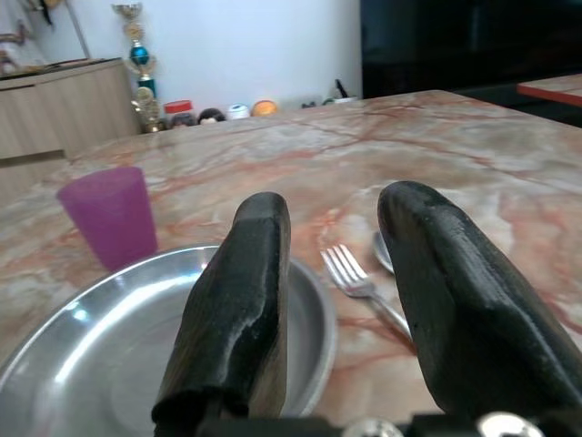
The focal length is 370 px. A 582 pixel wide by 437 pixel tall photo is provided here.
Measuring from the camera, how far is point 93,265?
0.360 m

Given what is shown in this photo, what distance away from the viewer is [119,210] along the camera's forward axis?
1.010 feet

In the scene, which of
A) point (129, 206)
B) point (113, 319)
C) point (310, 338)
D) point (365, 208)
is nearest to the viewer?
point (310, 338)

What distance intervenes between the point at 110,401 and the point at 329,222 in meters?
0.238

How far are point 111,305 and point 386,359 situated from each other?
19.5cm

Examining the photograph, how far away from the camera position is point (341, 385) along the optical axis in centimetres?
20.8

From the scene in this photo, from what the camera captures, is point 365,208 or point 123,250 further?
point 365,208

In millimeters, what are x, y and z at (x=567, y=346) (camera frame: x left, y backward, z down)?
(-47, -62, 22)

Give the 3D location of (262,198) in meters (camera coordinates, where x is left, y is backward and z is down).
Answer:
(0.007, -0.094, -0.004)

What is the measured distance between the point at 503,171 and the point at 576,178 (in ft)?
0.227

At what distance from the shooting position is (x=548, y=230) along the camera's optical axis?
31.6 centimetres

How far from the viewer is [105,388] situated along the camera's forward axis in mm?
227

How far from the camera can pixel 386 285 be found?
0.907ft

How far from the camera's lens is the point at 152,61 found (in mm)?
1303

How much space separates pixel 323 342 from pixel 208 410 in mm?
147

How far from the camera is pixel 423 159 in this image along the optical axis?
496 mm

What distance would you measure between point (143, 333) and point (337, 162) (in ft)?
1.161

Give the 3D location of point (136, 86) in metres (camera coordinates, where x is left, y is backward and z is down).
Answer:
(0.558, -1.331, -0.467)

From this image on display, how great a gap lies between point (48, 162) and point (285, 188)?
0.719 meters

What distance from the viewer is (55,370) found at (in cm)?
22.9

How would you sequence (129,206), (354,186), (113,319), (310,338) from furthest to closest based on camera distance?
(354,186), (129,206), (113,319), (310,338)

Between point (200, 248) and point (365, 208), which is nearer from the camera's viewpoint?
point (200, 248)

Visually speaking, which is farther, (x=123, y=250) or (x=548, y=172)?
(x=548, y=172)
